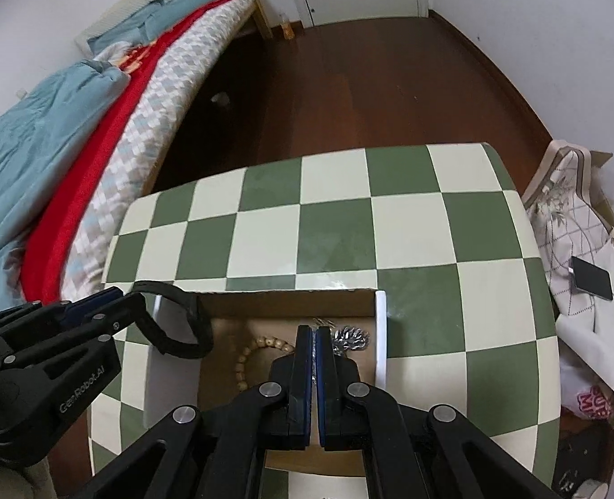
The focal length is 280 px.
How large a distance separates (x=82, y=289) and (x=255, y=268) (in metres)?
0.329

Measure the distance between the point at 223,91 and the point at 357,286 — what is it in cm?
148.9

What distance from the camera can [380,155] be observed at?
0.986ft

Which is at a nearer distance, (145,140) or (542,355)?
(542,355)

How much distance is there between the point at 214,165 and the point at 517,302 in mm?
1108

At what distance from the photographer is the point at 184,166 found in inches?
44.09

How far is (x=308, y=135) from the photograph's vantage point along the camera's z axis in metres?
0.999

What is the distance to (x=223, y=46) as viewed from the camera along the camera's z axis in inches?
32.98

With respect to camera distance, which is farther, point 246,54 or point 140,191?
point 246,54

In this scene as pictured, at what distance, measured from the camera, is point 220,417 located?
0.067 m

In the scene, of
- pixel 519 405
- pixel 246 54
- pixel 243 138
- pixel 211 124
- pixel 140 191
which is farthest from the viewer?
pixel 246 54

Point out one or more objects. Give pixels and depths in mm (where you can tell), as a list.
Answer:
- beaded bracelet (261, 354)
- box (379, 340): 154 mm

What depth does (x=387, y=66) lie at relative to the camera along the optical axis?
1.112m

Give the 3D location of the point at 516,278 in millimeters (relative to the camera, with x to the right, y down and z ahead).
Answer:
(197, 25, 205)

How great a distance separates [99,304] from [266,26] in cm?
214.8

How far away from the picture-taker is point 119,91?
22.87 inches

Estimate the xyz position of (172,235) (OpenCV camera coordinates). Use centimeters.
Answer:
(-17.6, -1.9, 33.2)

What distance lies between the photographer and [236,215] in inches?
12.39
